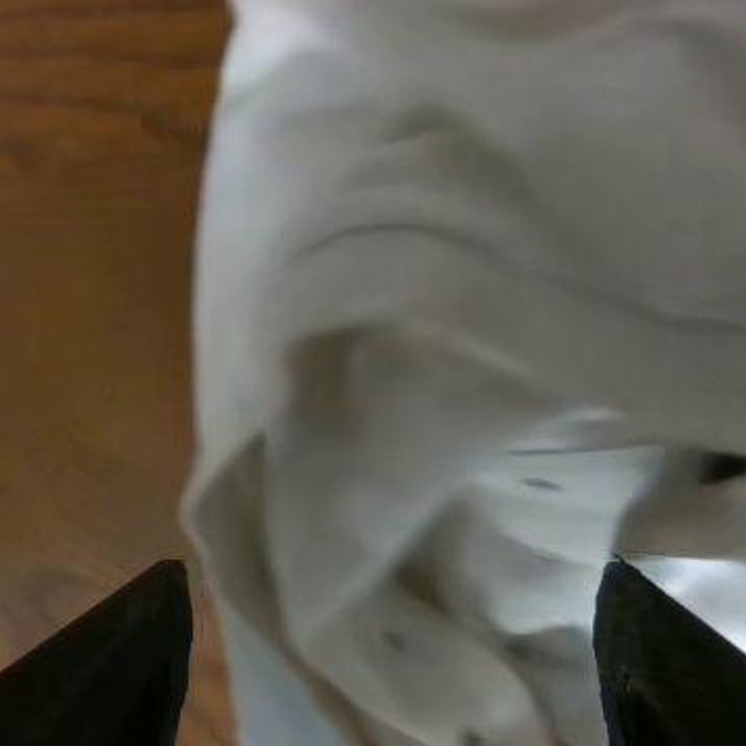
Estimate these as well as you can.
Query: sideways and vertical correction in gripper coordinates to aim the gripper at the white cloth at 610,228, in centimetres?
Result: Right: 3.6 cm; up: 4.6 cm
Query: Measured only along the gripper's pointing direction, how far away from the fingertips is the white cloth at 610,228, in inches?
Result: 1.6 in
